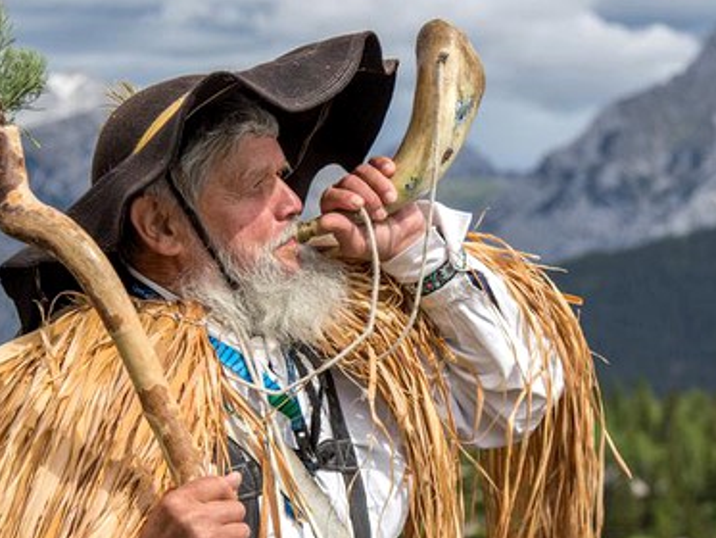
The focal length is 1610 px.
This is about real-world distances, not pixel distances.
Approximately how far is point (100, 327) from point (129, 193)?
23 cm

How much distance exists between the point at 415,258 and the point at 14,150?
0.73 m

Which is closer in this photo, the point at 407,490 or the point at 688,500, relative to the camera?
the point at 407,490

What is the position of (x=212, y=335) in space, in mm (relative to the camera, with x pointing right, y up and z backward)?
(-238, -108, -2625)

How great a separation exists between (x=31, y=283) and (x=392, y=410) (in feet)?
2.10

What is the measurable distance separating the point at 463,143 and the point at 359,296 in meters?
0.37

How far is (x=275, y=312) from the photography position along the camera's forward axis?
262cm

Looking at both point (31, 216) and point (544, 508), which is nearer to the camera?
point (31, 216)

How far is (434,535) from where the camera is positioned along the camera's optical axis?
110 inches

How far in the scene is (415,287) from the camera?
2.75 m

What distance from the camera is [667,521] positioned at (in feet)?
215

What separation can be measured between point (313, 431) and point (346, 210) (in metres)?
0.36

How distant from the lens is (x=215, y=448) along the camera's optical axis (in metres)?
2.47

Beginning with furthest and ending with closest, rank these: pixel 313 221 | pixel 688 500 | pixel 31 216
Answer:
pixel 688 500, pixel 313 221, pixel 31 216

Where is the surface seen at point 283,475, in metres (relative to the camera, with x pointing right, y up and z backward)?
(-0.12, -0.32, -2.52)

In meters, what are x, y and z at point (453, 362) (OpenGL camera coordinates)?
(0.17, -0.16, -2.82)

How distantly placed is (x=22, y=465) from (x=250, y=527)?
352 mm

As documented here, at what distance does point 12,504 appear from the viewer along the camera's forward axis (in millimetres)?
2370

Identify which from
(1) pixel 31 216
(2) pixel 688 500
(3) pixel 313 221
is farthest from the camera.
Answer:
(2) pixel 688 500

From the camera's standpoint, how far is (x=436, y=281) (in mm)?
2712

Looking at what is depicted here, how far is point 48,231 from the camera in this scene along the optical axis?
2243 mm

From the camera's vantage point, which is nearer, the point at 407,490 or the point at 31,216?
the point at 31,216

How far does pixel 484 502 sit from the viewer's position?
3.08 meters
